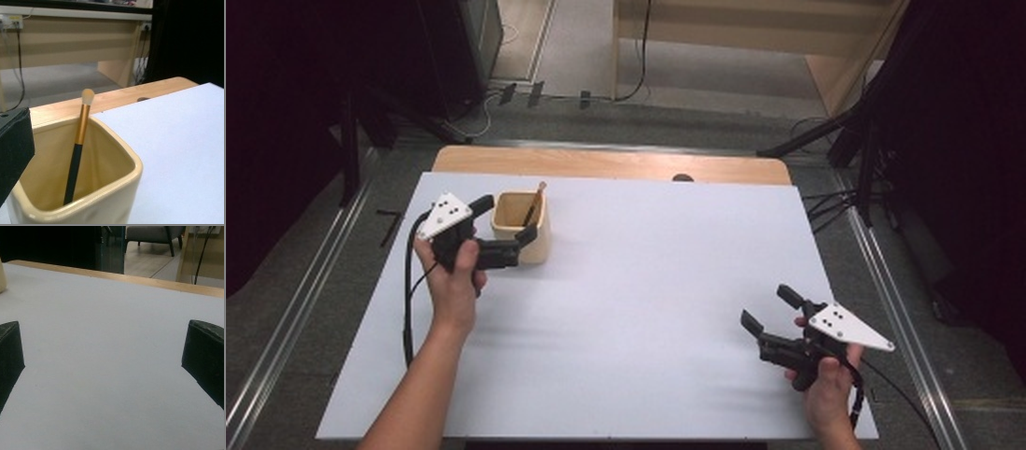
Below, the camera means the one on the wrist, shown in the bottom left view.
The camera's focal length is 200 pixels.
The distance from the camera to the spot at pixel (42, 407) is 7.2 inches.
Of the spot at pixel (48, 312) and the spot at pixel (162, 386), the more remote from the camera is the spot at pixel (48, 312).
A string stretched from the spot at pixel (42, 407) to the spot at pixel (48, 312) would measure 7.5 inches.
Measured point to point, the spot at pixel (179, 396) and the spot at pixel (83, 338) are 5.5 inches apart.
